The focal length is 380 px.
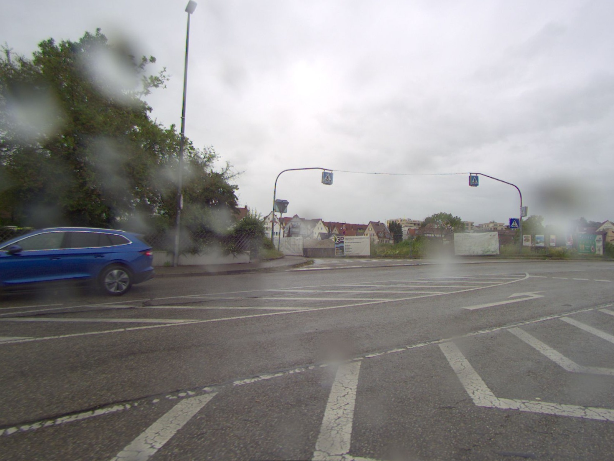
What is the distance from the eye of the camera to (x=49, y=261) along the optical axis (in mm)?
8313

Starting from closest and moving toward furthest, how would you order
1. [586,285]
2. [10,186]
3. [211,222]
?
[586,285] → [10,186] → [211,222]

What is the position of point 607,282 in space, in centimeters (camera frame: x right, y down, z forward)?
(999, 167, 1287)

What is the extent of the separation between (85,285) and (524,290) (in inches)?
449

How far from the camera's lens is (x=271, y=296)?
8.96 m

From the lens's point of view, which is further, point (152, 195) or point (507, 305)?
point (152, 195)

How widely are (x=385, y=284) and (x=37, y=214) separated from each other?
14.9 m

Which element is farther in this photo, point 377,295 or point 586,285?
point 586,285

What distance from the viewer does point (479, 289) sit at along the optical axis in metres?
11.0

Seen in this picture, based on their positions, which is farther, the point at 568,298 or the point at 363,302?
the point at 568,298

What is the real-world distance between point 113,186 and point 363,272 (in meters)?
9.74

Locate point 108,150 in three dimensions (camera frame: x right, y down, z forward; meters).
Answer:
(-7.18, -2.77, 13.48)

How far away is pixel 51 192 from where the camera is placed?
13.4m

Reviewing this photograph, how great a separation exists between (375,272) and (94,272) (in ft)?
32.3

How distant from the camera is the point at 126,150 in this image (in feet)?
45.9

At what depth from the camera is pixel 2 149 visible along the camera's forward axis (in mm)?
14490

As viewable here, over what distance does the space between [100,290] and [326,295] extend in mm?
5627

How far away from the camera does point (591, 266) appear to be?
19291mm

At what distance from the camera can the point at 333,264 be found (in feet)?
56.8

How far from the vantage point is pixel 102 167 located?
13.1 metres

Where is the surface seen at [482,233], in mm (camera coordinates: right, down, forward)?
(14416, 226, 31510)

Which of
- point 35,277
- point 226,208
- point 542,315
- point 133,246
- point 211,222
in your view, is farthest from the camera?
point 226,208

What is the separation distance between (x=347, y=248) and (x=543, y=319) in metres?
28.6
